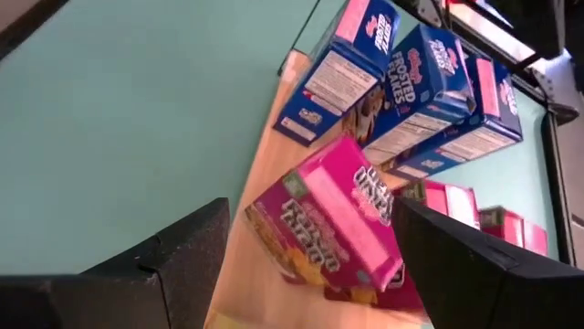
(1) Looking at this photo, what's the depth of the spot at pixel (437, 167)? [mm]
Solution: 280 millimetres
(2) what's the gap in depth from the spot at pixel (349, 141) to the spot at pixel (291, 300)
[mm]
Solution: 78 millimetres
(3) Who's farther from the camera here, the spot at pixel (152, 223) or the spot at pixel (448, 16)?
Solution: the spot at pixel (448, 16)
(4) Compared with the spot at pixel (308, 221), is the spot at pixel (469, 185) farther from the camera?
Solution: yes
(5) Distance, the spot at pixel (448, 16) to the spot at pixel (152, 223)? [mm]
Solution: 581 millimetres
